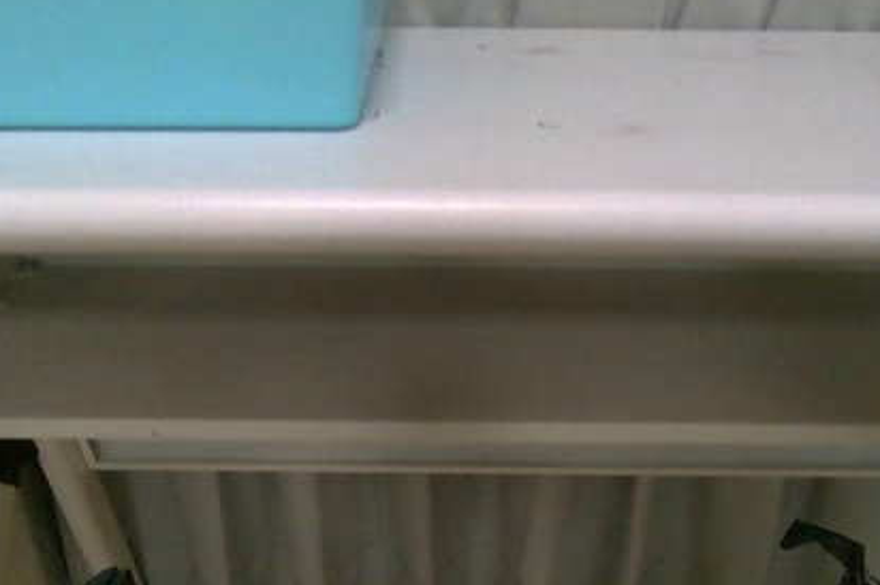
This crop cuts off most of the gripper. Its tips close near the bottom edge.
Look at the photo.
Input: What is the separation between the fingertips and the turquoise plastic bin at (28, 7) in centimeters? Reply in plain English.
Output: It measures 38.4 centimetres.
